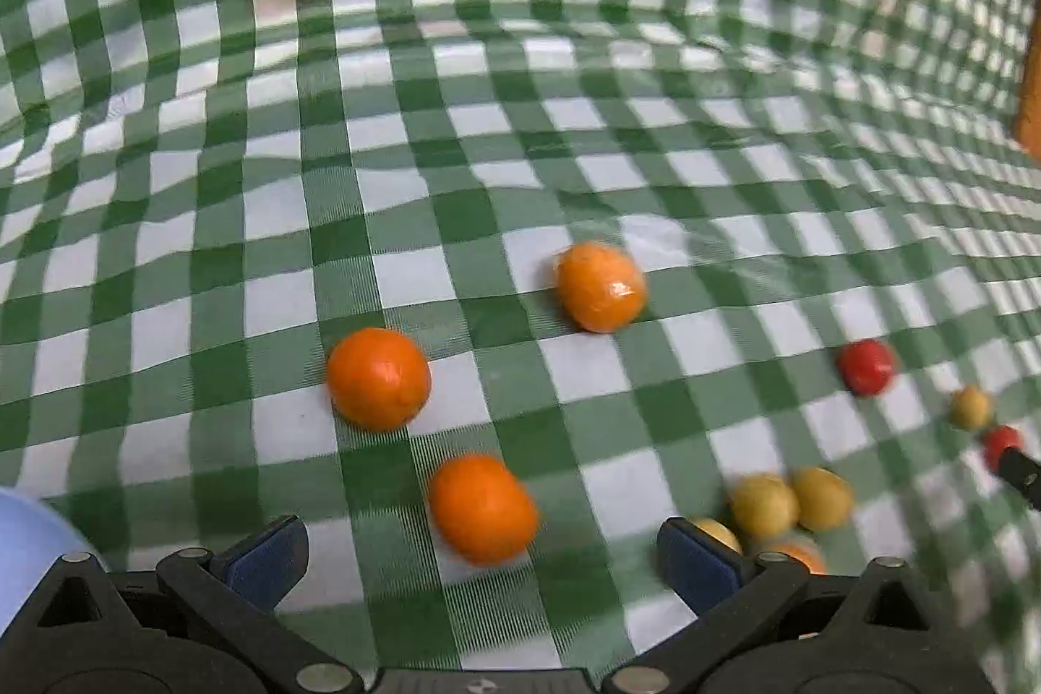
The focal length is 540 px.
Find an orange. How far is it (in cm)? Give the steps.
Position in the image: (378, 377)
Edge pixels: (344, 338), (410, 419)
Apparent size = sqrt((410 - 344)^2 + (419 - 338)^2) = 104 px
True size: about 3.7 cm
Depth = focal length * true size / apparent size = 540 * 3.7 / 104 = 19.2 cm
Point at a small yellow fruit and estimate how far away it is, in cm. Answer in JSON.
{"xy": [824, 494], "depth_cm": 18.3}
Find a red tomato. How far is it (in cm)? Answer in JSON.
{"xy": [864, 363], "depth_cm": 21.7}
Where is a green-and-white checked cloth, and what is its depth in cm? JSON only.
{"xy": [217, 142], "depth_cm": 26.0}
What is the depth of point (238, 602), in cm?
7.5
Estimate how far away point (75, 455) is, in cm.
18.1
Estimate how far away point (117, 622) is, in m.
0.062
